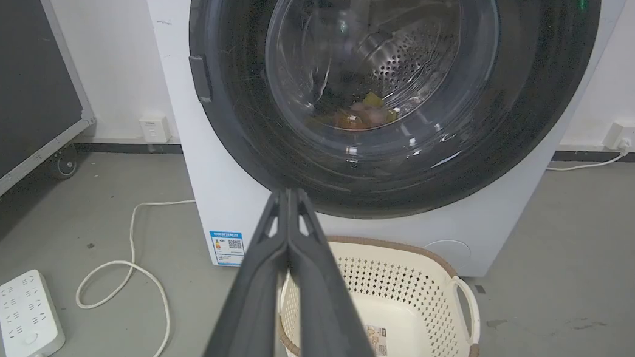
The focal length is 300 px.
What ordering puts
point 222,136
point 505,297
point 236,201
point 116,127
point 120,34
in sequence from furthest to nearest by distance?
point 116,127, point 120,34, point 505,297, point 236,201, point 222,136

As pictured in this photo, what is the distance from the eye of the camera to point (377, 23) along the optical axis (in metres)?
0.413

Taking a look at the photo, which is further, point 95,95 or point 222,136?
point 95,95

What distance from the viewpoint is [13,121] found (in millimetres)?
734

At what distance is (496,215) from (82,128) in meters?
1.288

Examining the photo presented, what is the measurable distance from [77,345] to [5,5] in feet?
2.929

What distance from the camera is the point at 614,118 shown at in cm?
103.6

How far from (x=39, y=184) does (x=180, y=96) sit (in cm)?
98.2

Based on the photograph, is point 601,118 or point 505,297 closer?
point 505,297

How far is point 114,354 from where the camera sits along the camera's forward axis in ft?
1.742

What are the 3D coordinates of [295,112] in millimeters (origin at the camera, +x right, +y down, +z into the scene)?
(-37, -106, 476)

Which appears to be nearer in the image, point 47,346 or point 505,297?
point 47,346

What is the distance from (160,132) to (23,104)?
40.6 cm

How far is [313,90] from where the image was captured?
466 mm

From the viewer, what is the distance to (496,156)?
17.32 inches

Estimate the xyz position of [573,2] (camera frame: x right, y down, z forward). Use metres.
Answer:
(0.283, -0.196, 0.333)

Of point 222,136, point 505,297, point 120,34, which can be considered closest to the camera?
point 222,136

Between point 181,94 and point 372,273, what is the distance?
0.489 m

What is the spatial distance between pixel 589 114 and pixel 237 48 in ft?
3.943

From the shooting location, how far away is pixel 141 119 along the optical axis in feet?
3.423

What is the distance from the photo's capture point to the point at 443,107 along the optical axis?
471 mm

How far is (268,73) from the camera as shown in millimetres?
434

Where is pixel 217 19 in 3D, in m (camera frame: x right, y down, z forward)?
(-0.125, -0.199, 0.358)
